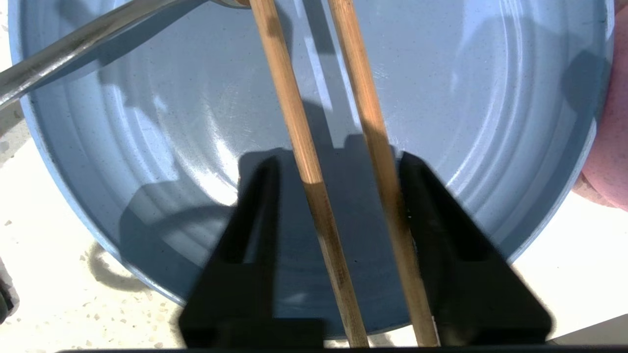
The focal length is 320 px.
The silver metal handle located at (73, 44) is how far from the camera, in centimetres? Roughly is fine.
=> The silver metal handle located at (73, 44) sits about 11 cm away.
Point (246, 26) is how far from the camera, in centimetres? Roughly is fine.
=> Point (246, 26) sits about 13 cm away.
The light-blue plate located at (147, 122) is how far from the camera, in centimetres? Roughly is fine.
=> The light-blue plate located at (147, 122) sits about 13 cm away.
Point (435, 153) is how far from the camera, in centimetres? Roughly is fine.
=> Point (435, 153) sits about 14 cm away.
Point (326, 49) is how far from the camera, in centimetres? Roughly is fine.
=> Point (326, 49) sits about 13 cm away.
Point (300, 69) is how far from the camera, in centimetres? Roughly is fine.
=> Point (300, 69) sits about 13 cm away.
